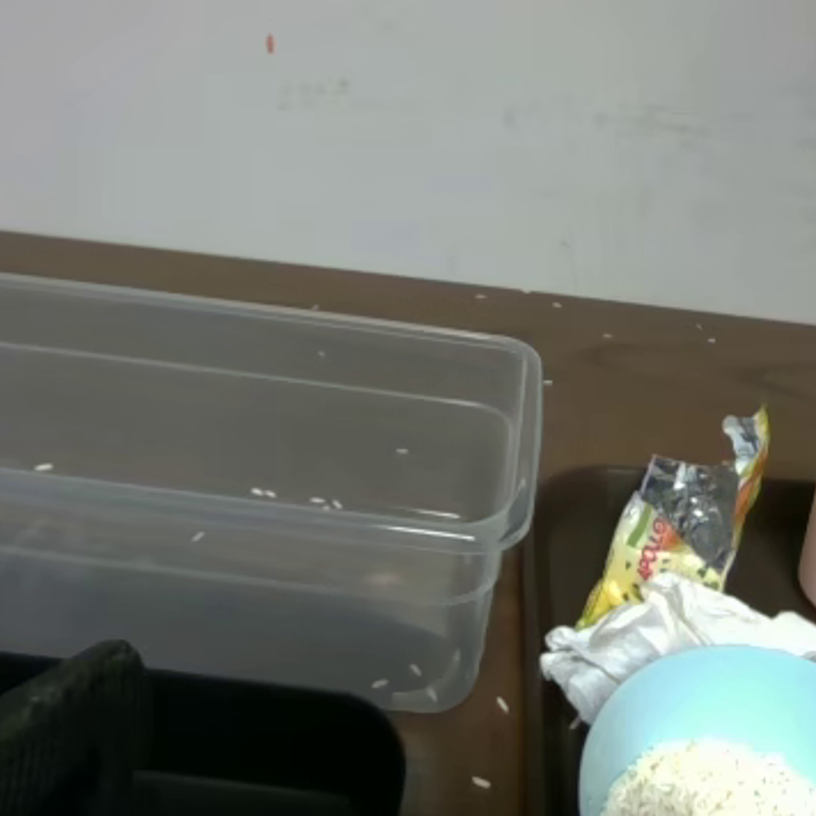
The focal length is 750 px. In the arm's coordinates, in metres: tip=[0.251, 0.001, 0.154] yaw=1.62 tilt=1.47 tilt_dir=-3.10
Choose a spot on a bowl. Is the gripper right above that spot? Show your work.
Bowl: at (739, 734)
Where the gripper would land: below the picture
Error right in the picture ≈ 0.097 m
Error up in the picture ≈ 0.092 m
Picture right, in the arm's axes = (cos(yaw), sin(yaw)) = (cos(1.62), sin(1.62)) = (-0.049, 0.999)
Picture up, in the arm's axes = (-sin(yaw), cos(yaw)) = (-0.999, -0.049)
Move = error right × picture right + error up × picture up = 0.097 × (-0.049, 0.999) + 0.092 × (-0.999, -0.049) = (-0.097, 0.092) m
Goal = tip + move = (0.251, 0.001) + (-0.097, 0.092) = (0.154, 0.093) m
Length of the move = √((-0.097)² + 0.092²) = 0.134 m
Lined up (within 0.02 m)? 0.134 ≥ 0.02, so no
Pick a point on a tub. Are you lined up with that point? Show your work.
Tub: at (154, 459)
Where the gripper would land: below the picture
Error right in the picture ≈ -0.153 m
Error up in the picture ≈ 0.232 m
Picture right, in the arm's axes = (cos(yaw), sin(yaw)) = (cos(1.62), sin(1.62)) = (-0.049, 0.999)
Picture up, in the arm's axes = (-sin(yaw), cos(yaw)) = (-0.999, -0.049)
Move = error right × picture right + error up × picture up = -0.153 × (-0.049, 0.999) + 0.232 × (-0.999, -0.049) = (-0.224, -0.164) m
Goal = tip + move = (0.251, 0.001) + (-0.224, -0.164) = (0.027, -0.163) m
Length of the move = √((-0.224)² + (-0.164)²) = 0.278 m
Lined up (within 0.02 m)? 0.278 ≥ 0.02, so no
